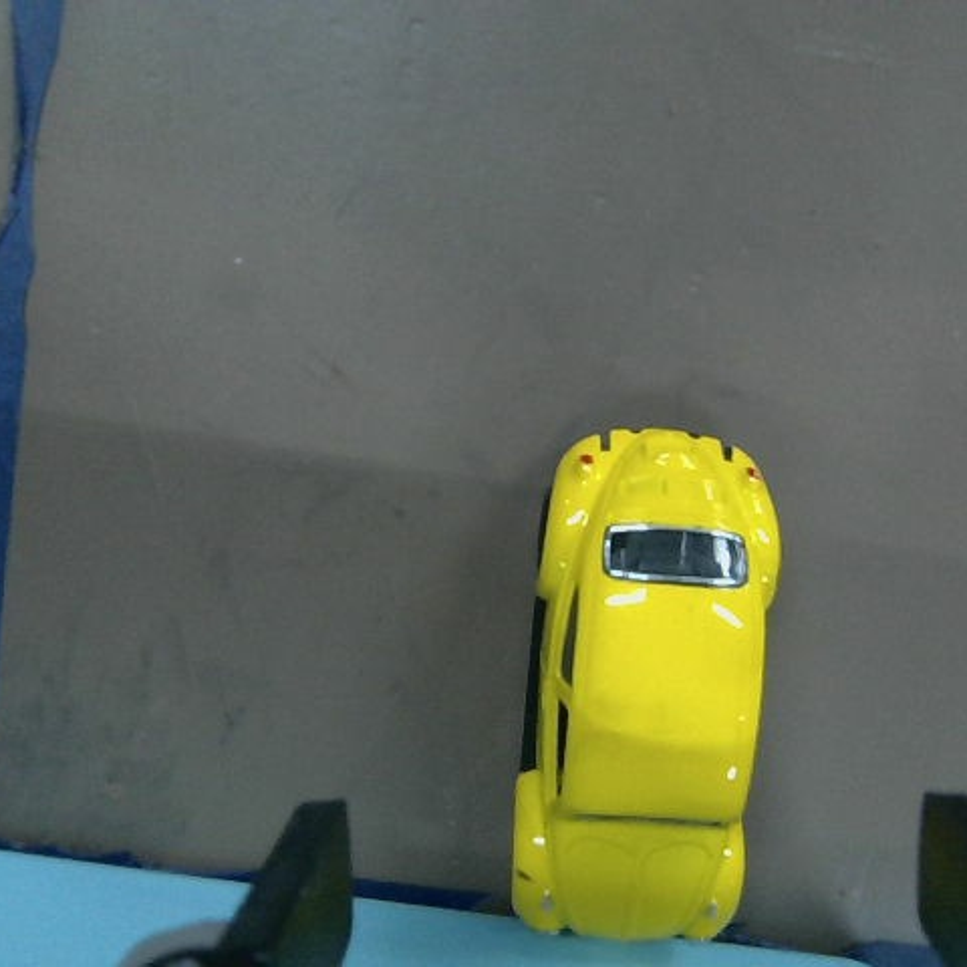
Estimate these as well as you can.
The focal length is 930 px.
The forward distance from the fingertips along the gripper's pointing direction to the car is 17 mm.
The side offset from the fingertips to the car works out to 7 mm to the right.
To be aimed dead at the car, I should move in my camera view up.
